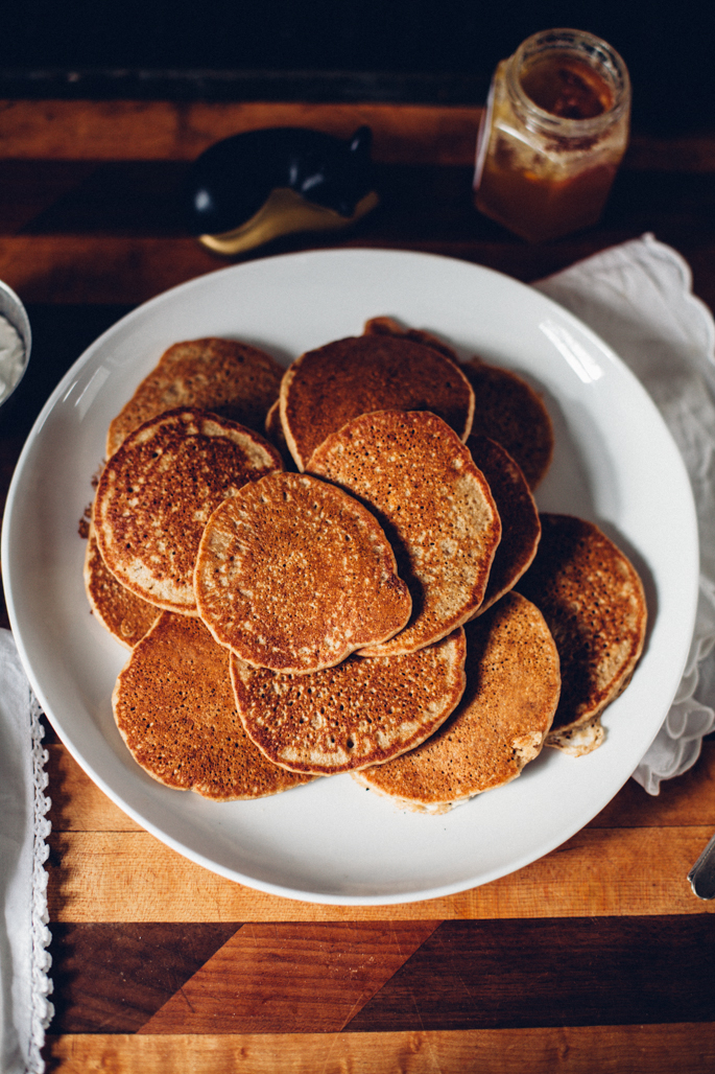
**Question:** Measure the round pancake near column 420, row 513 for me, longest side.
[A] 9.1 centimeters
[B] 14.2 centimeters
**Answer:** A

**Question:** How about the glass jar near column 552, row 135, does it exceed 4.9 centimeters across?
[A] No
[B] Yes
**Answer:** B

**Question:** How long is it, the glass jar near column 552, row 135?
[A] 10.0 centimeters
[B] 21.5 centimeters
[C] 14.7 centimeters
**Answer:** A

